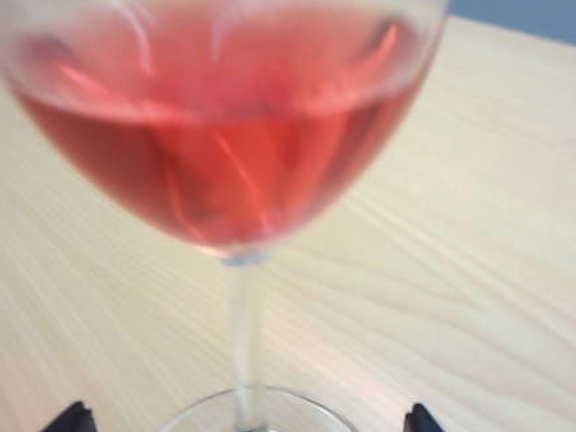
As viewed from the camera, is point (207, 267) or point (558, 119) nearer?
point (207, 267)

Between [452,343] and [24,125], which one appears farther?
[24,125]

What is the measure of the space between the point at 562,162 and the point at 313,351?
208 millimetres

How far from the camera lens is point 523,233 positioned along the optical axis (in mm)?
285

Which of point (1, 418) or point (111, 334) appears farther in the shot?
point (111, 334)

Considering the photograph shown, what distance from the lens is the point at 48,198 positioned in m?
0.316

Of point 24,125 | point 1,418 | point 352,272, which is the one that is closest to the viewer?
point 1,418

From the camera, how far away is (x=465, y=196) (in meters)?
0.313

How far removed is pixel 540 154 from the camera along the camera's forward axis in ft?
1.160

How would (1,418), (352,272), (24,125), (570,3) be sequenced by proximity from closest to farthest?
(1,418), (352,272), (24,125), (570,3)

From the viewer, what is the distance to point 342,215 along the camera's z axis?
0.299m

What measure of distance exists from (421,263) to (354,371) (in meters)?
0.072

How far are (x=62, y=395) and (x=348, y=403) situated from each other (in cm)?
9.6

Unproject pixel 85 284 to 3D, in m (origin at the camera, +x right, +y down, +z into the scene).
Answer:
(-0.085, 0.028, 0.257)

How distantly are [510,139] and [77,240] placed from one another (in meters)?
0.258

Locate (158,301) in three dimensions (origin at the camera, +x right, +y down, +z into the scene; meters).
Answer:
(-0.052, 0.034, 0.248)

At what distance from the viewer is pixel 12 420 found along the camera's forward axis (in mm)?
201

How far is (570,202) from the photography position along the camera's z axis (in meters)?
0.308

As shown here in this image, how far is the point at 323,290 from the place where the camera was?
0.252 m

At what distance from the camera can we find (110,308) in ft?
0.804

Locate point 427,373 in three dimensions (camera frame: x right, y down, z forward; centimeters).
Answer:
(4.9, 5.5, 21.4)

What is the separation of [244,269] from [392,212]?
3.34 inches
